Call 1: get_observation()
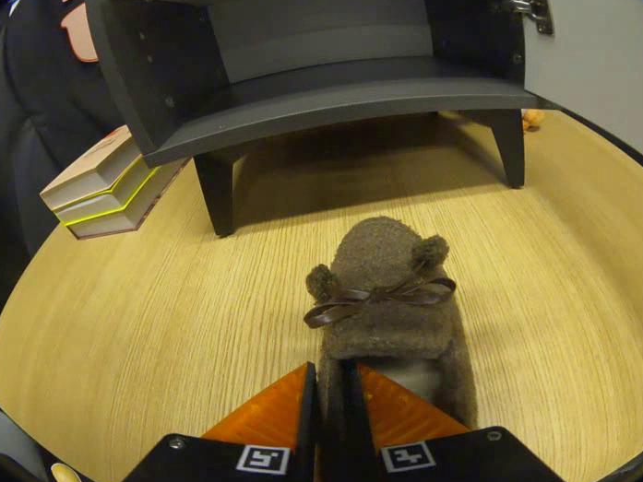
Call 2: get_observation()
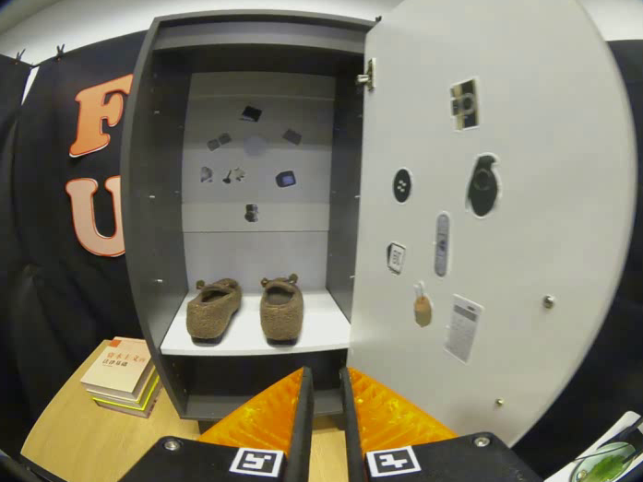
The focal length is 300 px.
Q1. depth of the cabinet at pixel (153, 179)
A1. About 43.7 centimetres.

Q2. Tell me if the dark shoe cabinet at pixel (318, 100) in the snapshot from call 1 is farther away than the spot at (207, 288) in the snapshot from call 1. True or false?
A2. False.

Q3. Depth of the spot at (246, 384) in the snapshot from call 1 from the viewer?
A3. About 17.2 centimetres.

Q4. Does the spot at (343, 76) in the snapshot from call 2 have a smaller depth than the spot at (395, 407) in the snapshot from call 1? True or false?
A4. False.

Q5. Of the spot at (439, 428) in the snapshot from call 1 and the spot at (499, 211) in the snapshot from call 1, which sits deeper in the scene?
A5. The spot at (499, 211) in the snapshot from call 1.

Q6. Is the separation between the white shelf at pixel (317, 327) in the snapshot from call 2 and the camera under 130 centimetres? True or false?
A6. True.

